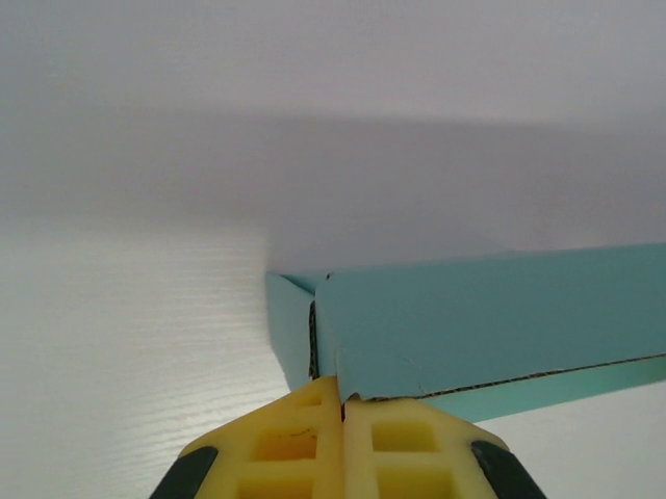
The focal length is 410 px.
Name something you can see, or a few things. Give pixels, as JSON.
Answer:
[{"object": "teal panel", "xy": [479, 322]}]

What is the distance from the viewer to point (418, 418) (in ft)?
0.232

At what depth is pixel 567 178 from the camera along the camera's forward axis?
0.844 feet

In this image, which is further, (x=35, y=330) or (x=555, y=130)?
(x=555, y=130)

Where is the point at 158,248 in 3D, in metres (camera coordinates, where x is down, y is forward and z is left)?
(0.000, 0.189, 0.080)

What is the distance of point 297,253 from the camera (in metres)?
0.208

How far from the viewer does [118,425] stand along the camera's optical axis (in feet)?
0.615

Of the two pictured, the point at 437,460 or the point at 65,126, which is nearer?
the point at 437,460

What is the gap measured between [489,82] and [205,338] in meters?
0.213

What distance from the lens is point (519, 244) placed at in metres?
0.248

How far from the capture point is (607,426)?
0.274 meters

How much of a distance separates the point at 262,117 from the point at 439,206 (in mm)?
108

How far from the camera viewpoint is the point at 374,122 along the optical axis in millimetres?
218

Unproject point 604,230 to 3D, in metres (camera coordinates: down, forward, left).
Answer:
(-0.013, 0.267, -0.182)

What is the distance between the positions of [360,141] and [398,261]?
0.068 metres

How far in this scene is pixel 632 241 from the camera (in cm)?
27.6

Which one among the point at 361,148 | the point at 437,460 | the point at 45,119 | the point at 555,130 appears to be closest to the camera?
the point at 437,460

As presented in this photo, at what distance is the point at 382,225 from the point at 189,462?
0.175 metres
